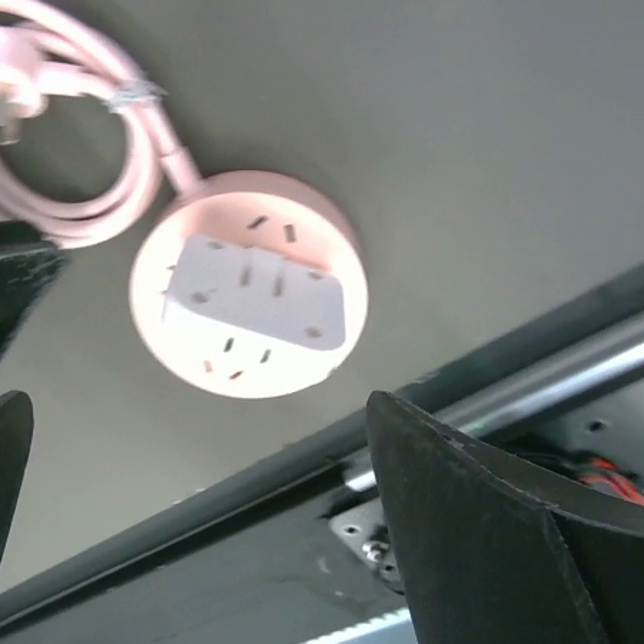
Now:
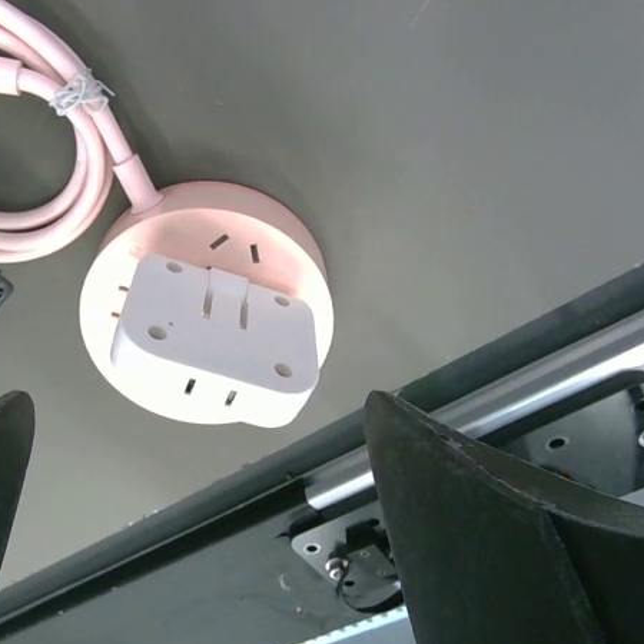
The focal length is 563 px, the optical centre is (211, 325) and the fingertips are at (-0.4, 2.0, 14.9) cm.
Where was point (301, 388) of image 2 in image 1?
[329, 347]
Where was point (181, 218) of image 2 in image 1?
[222, 202]
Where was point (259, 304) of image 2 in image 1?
[293, 277]
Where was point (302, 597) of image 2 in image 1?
[342, 581]
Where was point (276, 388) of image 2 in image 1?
[306, 345]
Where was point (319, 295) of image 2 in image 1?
[351, 271]
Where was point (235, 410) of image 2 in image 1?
[269, 367]
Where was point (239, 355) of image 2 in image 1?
[273, 318]
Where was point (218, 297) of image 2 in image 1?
[255, 270]
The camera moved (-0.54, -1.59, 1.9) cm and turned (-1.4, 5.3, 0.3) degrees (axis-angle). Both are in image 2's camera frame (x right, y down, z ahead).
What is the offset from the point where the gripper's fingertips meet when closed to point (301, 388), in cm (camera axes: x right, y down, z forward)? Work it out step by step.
In image 1: (329, 347)
Lens distortion: small
Corrected for the turn = (329, 347) rotated by (1.4, -5.3, -0.3) degrees = (276, 333)
Parallax in y = 333 - 388 = -55 px
Pixels from centre = 333 - 325 = 8 px
Depth = (focal length × move down - pixels from centre × move ahead) / parallax = (563 × (-1.59) - 8 × 1.9) / (-55) = (-895.17 - 15.2) / (-55) = -910.37 / (-55) = 16.6 cm
Right of the camera = (x - centre x) × depth / focal length = (301 - 211) × 16.6 / 563 = 2.7 cm
Down from the camera = (y - centre y) × depth / focal length = (388 - 325) × 16.6 / 563 = 1.9 cm
From the fingertips = (right, down, depth) - fingertips = (2.7, 1.9, 16.6) - (-0.4, 2.0, 14.9) = (3.1, -0.1, 1.7) cm
Would the fingertips close on that exact spot? maybe
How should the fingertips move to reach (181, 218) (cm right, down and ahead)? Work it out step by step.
In image 1: (222, 202)
Lens distortion: small
Corrected for the turn = (222, 202) rotated by (1.4, -5.3, -0.3) degrees = (169, 187)
Parallax in y = 187 - 218 = -31 px
Pixels from centre = 187 - 325 = -138 px
Depth = (focal length × move down - pixels from centre × move ahead) / parallax = (563 × (-1.59) - (-138) × 1.9) / (-31) = (-895.17 - (-262.2)) / (-31) = -632.97 / (-31) = 20.4 cm
Right of the camera = (x - centre x) × depth / focal length = (181 - 211) × 20.4 / 563 = -1.1 cm
Down from the camera = (y - centre y) × depth / focal length = (218 - 325) × 20.4 / 563 = -3.9 cm
From the fingertips = (right, down, depth) - fingertips = (-1.1, -3.9, 20.4) - (-0.4, 2.0, 14.9) = (-0.7, -5.9, 5.5) cm
Would the fingertips close on that exact spot? no
